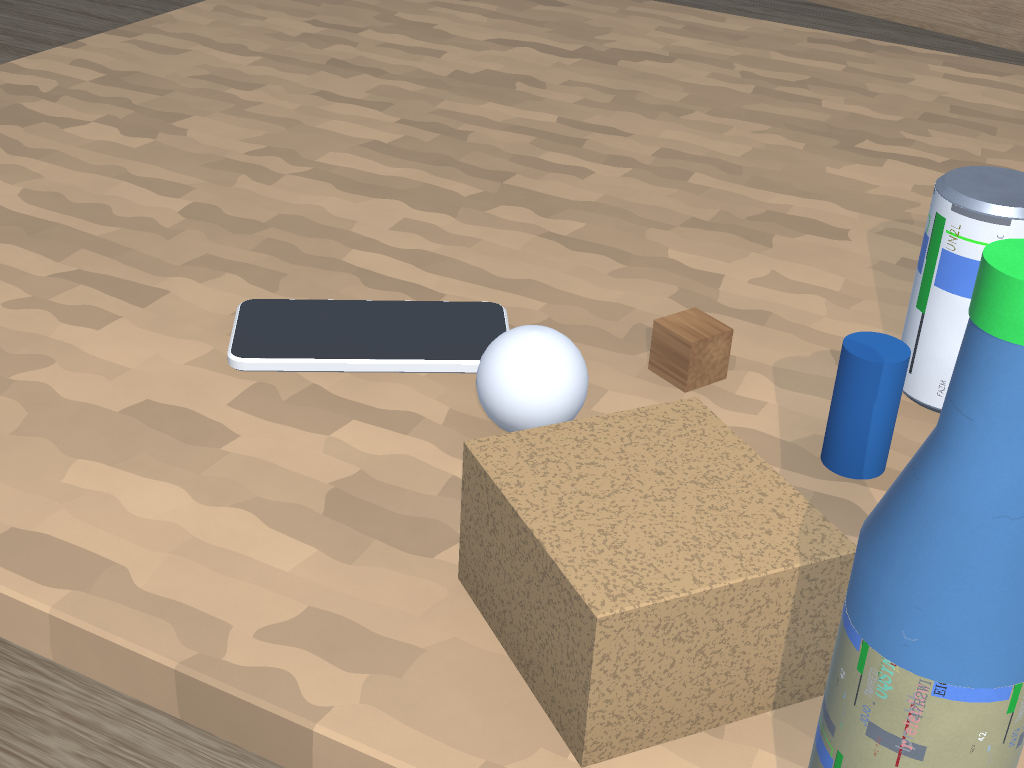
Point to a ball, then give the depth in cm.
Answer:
(531,378), 66.5 cm

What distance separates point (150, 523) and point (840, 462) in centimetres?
33.3

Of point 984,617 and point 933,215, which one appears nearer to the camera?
point 984,617

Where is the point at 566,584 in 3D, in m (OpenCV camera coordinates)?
(0.019, 0.071, 0.487)

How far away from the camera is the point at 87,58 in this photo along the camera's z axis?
1.212 meters

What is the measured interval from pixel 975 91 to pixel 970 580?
39.39 inches

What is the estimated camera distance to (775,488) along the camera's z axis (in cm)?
54.2

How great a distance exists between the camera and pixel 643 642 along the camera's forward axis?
48.3 centimetres

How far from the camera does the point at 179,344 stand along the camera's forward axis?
2.516ft

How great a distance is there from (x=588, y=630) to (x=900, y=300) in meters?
0.468

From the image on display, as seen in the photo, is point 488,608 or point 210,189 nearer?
point 488,608

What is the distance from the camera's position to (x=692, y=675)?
50.3 centimetres

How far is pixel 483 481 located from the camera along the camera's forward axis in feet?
1.795

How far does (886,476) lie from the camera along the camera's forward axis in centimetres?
68.6

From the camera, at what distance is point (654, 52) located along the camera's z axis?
1.322m

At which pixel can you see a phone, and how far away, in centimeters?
[363,335], 77.0 centimeters

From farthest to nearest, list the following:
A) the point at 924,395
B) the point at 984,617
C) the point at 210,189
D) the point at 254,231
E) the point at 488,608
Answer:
the point at 210,189
the point at 254,231
the point at 924,395
the point at 488,608
the point at 984,617

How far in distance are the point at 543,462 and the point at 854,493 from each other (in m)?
0.199

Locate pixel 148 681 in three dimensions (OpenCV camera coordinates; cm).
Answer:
(-14.6, 12.0, 55.3)
